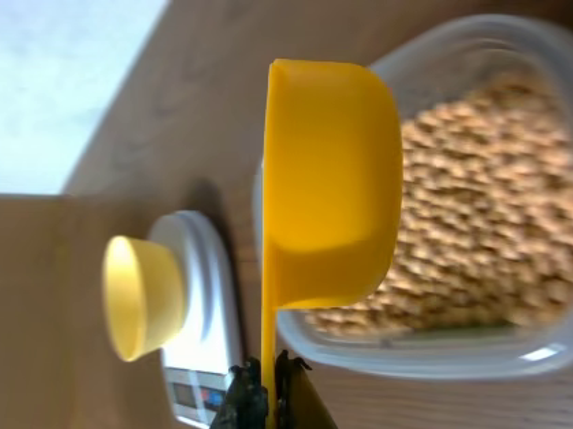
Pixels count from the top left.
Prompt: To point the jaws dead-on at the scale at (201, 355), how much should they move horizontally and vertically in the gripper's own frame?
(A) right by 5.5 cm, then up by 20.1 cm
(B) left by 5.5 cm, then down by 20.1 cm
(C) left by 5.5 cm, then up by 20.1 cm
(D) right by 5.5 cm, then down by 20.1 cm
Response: B

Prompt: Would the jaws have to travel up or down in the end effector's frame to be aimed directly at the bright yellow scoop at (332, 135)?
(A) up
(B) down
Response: A

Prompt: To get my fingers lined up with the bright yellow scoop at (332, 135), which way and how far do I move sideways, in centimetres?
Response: right by 1.6 cm

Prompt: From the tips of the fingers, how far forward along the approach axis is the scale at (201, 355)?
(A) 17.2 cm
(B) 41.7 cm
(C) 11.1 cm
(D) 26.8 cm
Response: D

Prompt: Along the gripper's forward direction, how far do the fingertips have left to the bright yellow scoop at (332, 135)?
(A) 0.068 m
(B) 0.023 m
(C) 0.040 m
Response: B

